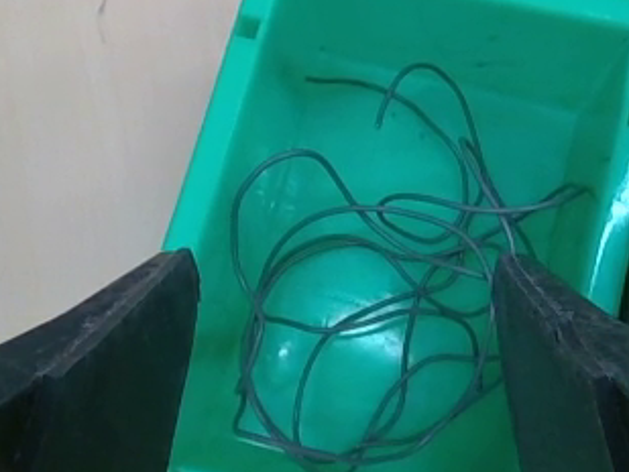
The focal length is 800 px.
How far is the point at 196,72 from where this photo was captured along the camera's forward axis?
314 mm

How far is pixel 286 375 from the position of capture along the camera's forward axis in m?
0.282

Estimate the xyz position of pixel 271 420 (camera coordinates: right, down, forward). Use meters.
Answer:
(-0.014, 0.062, 0.278)

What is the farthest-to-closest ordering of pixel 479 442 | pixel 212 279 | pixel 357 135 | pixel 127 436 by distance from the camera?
1. pixel 357 135
2. pixel 479 442
3. pixel 212 279
4. pixel 127 436

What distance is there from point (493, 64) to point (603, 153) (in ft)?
0.177

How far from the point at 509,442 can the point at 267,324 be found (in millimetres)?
92

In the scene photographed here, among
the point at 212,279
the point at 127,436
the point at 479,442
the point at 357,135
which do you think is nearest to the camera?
the point at 127,436

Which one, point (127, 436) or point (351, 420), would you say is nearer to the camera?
point (127, 436)

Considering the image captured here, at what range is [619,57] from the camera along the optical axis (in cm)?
22.2

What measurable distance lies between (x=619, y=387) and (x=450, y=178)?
0.206 meters

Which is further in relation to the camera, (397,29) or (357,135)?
(357,135)

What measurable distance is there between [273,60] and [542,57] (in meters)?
0.083

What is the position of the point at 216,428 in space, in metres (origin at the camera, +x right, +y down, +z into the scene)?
(-0.031, 0.062, 0.268)

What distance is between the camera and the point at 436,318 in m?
0.278

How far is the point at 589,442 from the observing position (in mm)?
88

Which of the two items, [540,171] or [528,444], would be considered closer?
[528,444]

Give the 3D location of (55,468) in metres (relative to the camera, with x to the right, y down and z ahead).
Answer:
(-0.029, 0.026, 0.092)

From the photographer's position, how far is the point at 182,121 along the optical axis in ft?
1.023

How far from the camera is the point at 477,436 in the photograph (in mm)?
271

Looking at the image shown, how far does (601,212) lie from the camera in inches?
7.98

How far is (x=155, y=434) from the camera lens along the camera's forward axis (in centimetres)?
13.2

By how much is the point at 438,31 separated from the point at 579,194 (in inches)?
2.61

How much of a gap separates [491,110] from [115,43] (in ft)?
0.503
